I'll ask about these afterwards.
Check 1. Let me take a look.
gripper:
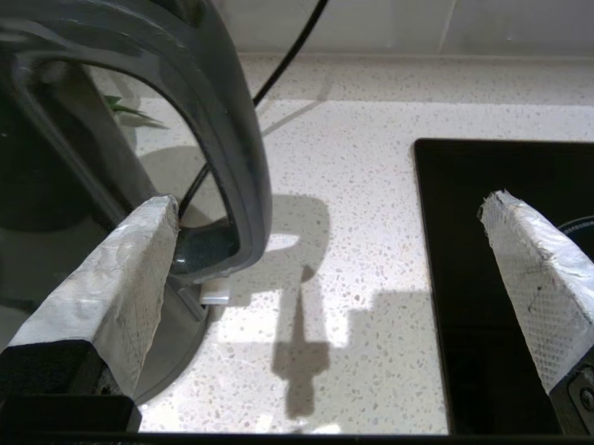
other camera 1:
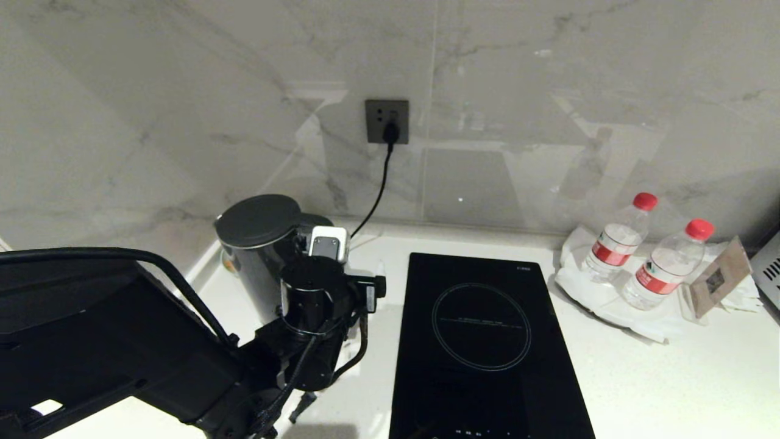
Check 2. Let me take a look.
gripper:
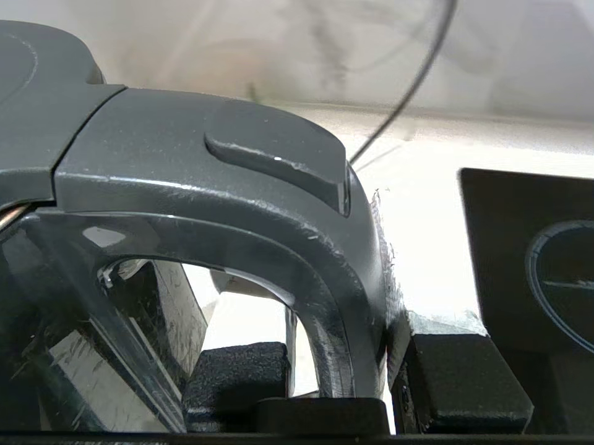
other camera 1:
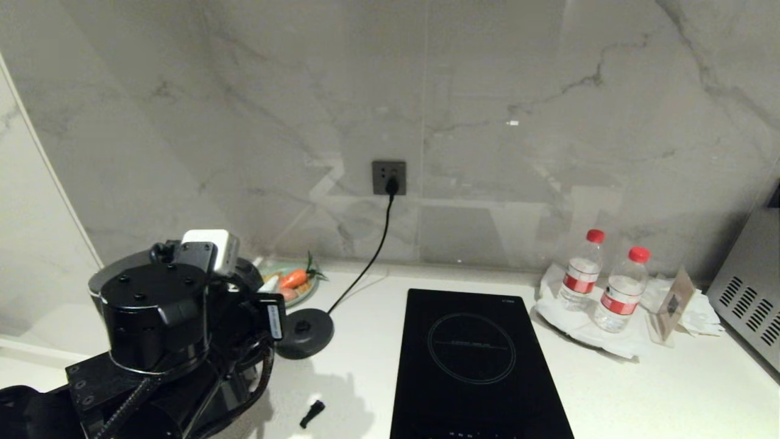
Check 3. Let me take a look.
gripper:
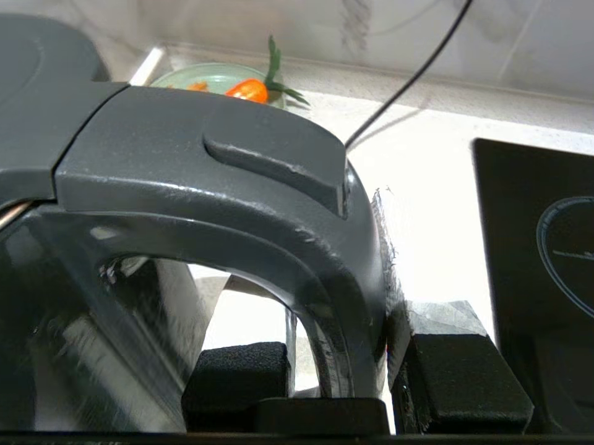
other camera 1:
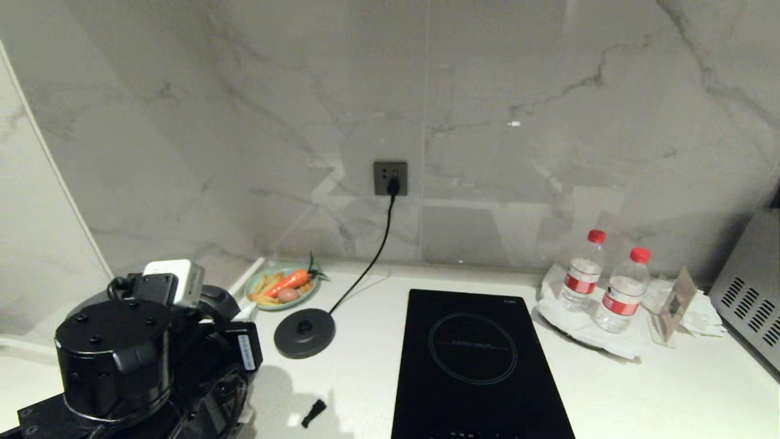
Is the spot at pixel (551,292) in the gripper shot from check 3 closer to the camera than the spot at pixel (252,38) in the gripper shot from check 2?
yes

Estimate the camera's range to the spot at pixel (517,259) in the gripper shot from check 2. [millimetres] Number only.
462

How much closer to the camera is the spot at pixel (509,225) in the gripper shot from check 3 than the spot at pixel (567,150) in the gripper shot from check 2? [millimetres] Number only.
99

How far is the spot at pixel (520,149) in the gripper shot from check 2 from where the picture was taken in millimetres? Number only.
576

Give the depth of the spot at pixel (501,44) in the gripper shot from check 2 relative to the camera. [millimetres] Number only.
484

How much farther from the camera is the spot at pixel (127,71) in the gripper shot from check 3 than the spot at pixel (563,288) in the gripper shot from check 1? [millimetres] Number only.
427

